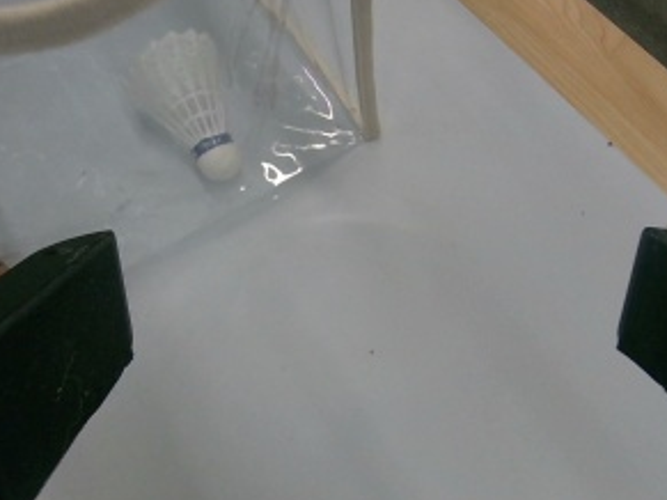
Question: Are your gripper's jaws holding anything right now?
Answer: No, the space between the jaws is empty.

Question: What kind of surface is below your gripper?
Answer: It is a smooth, plain surface that looks white or pale grey.

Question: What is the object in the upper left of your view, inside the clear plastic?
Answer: A white shuttlecock

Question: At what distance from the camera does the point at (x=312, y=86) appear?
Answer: 332 millimeters

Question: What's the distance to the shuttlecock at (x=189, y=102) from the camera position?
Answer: 329 millimeters

